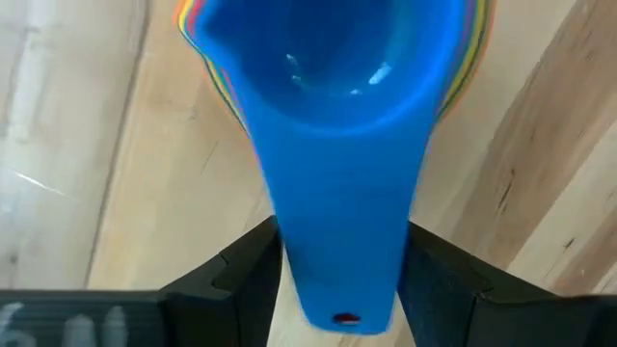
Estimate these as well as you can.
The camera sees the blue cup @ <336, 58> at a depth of 2.8 inches.
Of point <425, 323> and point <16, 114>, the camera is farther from point <16, 114>.
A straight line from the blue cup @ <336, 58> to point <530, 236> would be 5.7 inches long.
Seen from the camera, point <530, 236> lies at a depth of 6.1 inches.
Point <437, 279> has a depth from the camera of 2.9 inches.
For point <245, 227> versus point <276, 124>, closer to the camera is point <276, 124>.
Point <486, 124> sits 5.6 inches from the camera.
